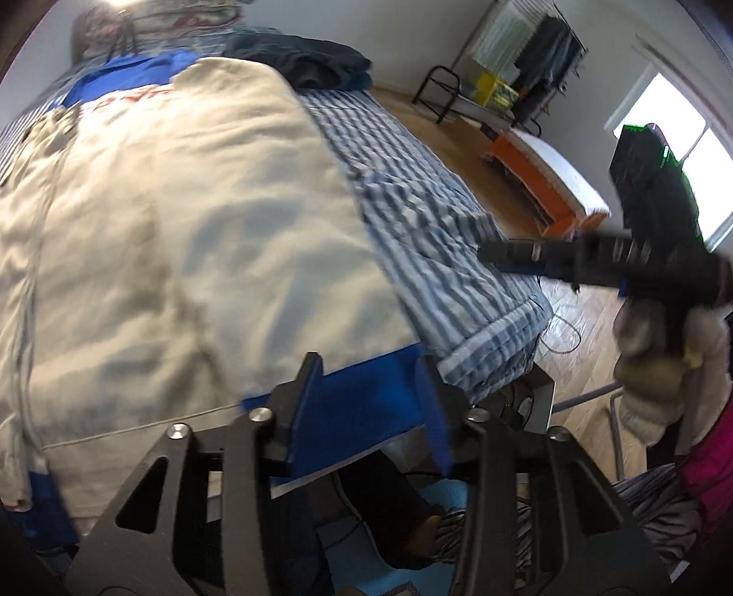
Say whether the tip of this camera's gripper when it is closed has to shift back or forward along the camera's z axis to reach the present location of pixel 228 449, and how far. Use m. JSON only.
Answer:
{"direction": "back", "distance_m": 0.070}

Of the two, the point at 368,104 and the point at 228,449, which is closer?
the point at 228,449

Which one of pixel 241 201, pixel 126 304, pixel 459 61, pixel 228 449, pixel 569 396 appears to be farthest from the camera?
pixel 459 61

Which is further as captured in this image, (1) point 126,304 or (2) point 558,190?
(2) point 558,190

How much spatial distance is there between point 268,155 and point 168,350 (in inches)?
8.56

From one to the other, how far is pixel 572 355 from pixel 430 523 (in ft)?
3.384

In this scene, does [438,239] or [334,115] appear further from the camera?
[334,115]

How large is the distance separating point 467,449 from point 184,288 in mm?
193

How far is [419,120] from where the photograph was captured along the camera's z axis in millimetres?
1644

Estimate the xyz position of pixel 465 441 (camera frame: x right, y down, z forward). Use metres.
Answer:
(0.029, 0.043, 0.069)

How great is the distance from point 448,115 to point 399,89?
463mm

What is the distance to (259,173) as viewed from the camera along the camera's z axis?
25.1 centimetres

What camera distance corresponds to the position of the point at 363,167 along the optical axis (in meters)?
0.334

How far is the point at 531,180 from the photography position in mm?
1426

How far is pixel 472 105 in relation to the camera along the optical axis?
74.26 inches

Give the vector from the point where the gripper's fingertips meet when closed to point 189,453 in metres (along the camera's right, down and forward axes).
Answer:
(-0.048, 0.010, -0.073)

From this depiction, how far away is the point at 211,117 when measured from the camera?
0.279m

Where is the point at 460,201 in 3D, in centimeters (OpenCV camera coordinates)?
(14.1, -13.2, 38.8)

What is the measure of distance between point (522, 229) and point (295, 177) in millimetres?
1488

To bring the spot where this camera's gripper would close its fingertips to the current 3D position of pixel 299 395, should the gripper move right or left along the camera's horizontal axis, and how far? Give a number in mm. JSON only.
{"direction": "left", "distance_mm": 22}

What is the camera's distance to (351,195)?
0.280m

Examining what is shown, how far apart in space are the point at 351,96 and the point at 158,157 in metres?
0.398

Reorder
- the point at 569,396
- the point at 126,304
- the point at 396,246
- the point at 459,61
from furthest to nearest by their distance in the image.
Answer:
the point at 459,61 > the point at 569,396 > the point at 396,246 > the point at 126,304

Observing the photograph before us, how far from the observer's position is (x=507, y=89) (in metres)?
1.779

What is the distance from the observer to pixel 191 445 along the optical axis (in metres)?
0.061

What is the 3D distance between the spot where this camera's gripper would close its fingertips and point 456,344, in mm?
137

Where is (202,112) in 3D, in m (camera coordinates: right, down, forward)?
(-0.222, -0.245, 0.284)
